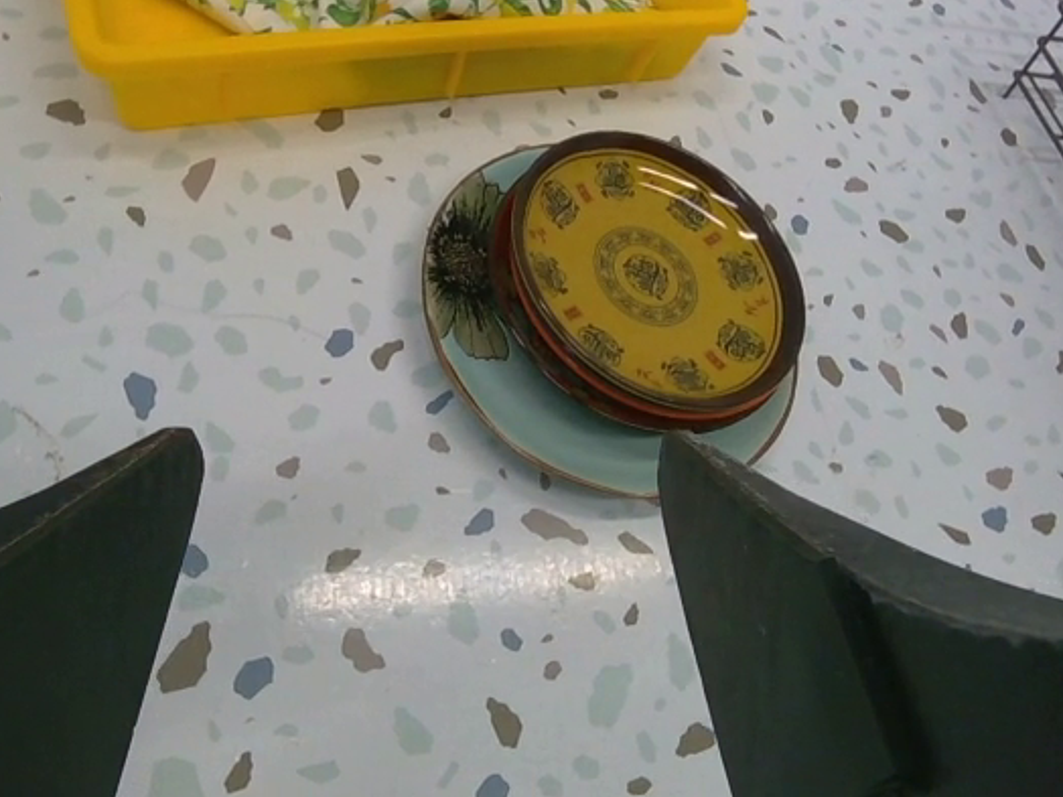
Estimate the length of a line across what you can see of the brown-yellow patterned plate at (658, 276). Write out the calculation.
Physical size ≈ 14.8 cm
Edge pixels: (536, 165), (776, 384)
Size in pixels = √((776 − 536)² + (384 − 165)²) = 325 px
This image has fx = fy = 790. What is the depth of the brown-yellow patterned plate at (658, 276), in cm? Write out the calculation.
Depth = focal length × physical size ÷ size in pixels = 790 × 14.8 ÷ 325 = 36.0 cm
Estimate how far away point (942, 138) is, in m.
0.561
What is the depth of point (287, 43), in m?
0.363
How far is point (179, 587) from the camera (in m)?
0.302
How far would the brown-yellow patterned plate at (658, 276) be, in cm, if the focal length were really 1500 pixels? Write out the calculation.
Depth = focal length × physical size ÷ size in pixels = 1500 × 14.8 ÷ 325 = 68.3 cm
